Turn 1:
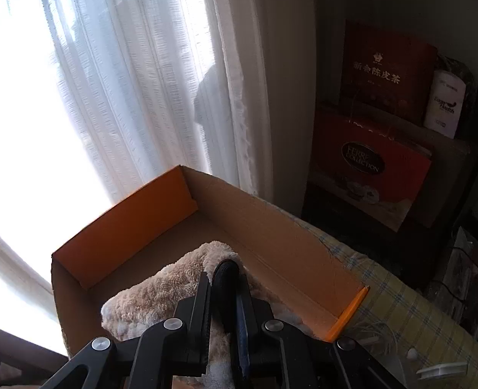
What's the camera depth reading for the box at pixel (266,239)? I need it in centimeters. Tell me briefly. Roughly 27.8 centimeters.
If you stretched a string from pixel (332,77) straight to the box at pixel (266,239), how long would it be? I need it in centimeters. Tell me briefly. Estimated: 47.8 centimeters.
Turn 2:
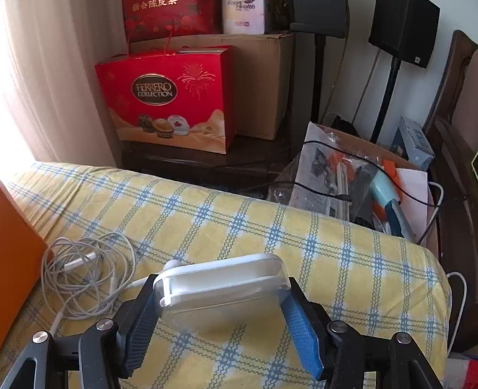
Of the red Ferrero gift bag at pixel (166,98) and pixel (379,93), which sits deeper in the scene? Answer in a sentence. That would be pixel (379,93).
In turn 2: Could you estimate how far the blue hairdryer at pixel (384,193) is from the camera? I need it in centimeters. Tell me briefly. Estimated at 40.5 centimeters.
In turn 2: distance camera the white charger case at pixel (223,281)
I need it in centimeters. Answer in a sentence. It's 8.8 centimeters away.
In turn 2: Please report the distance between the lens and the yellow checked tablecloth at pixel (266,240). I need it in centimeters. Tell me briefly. 16.9 centimeters, roughly.
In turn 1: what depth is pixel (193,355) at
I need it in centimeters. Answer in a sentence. The depth is 6.3 centimeters.
